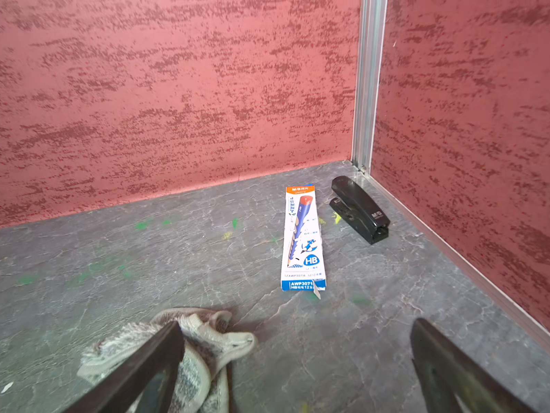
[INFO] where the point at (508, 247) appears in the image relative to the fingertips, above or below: Above.
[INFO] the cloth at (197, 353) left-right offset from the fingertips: Left: 0.077 metres.
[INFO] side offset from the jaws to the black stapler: Right: 0.089 metres.
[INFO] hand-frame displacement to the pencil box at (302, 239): Right: 0.009 metres, then down: 0.087 metres, then forward: 0.190 metres.
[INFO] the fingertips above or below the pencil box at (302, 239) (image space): Below.
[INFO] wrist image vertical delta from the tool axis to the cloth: Down: 0.091 metres.
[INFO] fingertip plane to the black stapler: 0.223 metres.
